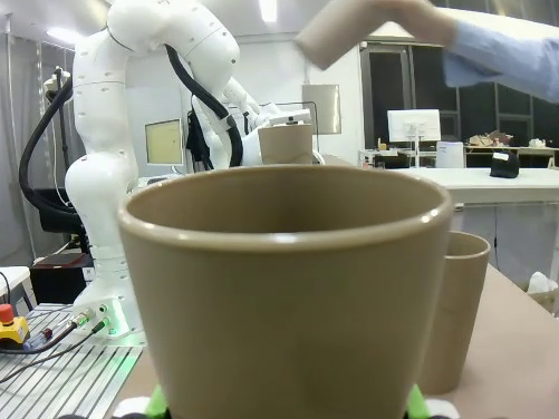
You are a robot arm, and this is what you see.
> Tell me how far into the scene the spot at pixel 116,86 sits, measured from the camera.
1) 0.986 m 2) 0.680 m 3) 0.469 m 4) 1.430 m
2) 0.680 m
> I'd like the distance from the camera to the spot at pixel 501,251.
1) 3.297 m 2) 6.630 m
1) 3.297 m
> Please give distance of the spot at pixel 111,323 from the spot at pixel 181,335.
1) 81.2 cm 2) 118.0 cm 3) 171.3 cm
1) 81.2 cm
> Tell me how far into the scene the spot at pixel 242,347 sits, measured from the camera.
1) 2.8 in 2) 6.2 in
1) 2.8 in
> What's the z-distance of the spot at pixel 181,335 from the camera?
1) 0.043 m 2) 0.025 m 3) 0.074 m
3) 0.074 m
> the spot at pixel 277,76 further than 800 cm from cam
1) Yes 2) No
2) No
